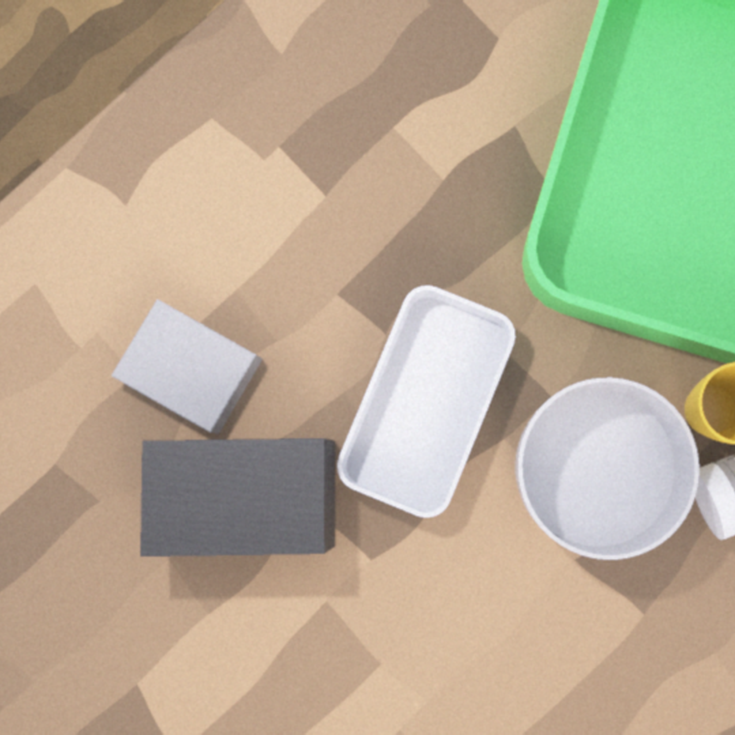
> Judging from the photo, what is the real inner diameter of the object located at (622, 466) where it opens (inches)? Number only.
4.5
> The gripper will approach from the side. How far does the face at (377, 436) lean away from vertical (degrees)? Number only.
90
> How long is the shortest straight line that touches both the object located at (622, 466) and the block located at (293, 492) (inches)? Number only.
5.0
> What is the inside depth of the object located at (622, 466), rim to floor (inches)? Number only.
2.1
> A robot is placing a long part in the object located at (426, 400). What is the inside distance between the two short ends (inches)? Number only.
5.7
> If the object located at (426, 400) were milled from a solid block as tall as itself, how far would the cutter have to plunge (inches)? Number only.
1.2
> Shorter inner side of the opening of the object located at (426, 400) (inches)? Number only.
3.0
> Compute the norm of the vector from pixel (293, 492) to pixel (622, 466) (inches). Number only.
9.2
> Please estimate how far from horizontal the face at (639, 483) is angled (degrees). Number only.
0
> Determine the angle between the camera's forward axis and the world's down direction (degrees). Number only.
8
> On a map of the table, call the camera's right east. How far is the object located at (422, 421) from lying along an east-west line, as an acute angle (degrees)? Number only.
67
